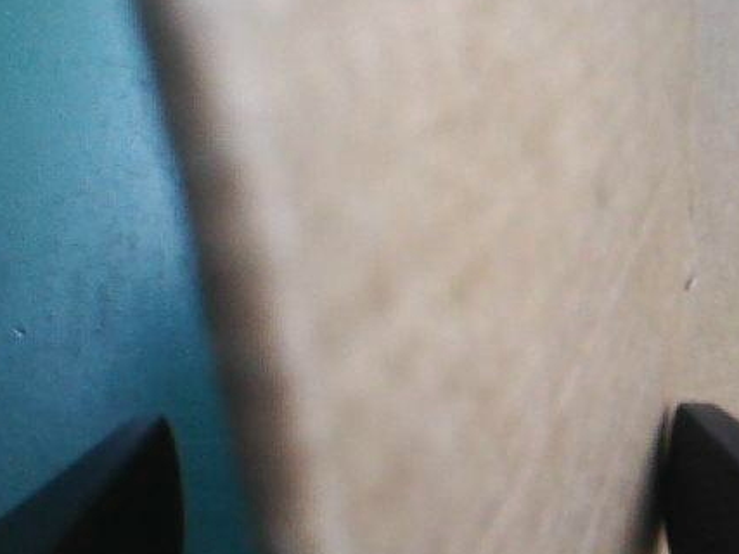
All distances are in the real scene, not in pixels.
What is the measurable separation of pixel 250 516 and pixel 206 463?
0.075ft

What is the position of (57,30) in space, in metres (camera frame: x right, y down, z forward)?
(-0.111, -0.088, 0.312)

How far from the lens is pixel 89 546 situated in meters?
0.093

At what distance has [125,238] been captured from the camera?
0.301 metres

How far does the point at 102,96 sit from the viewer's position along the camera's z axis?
12.23 inches

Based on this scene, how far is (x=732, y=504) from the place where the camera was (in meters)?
0.096

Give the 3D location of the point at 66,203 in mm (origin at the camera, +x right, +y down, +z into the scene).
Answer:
(-103, -25, 299)

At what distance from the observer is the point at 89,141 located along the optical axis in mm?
306

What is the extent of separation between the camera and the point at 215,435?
11.53 inches

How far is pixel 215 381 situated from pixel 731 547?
8.68 inches

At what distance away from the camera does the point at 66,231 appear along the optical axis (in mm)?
296

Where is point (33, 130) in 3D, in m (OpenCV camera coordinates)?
(-0.115, -0.051, 0.302)

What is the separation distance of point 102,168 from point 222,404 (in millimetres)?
92

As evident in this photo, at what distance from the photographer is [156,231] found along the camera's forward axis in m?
0.304

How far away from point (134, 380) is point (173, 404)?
15mm

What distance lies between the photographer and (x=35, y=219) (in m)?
0.295
